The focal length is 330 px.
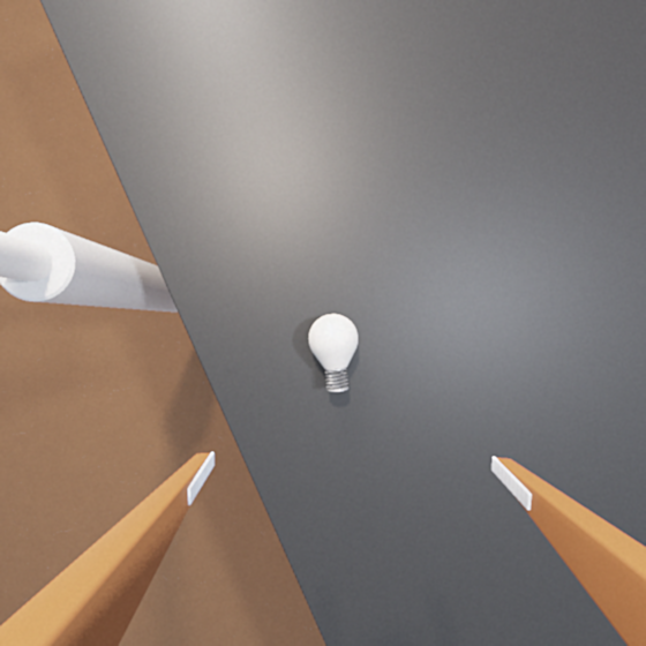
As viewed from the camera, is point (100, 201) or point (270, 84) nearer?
point (270, 84)

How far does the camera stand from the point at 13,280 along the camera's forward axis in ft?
1.243

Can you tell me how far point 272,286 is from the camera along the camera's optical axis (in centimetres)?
41.0

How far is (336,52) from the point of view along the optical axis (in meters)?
0.413

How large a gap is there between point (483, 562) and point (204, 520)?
1.137m

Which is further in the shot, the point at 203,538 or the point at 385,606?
the point at 203,538

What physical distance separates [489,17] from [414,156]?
0.662 feet

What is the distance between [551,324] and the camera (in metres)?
0.425

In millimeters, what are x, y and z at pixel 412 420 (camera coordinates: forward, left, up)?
(418, -113, -123)

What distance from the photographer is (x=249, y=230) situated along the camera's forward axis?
1.343ft

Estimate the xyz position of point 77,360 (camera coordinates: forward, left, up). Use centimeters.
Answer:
(122.6, 90.6, -13.9)

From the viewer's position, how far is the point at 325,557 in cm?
41.4

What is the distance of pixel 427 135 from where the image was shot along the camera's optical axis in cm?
41.8

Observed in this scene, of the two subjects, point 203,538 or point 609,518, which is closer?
point 609,518

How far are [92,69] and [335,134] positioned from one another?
0.302 metres

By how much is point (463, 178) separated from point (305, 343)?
0.289 meters

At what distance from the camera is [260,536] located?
1254 mm
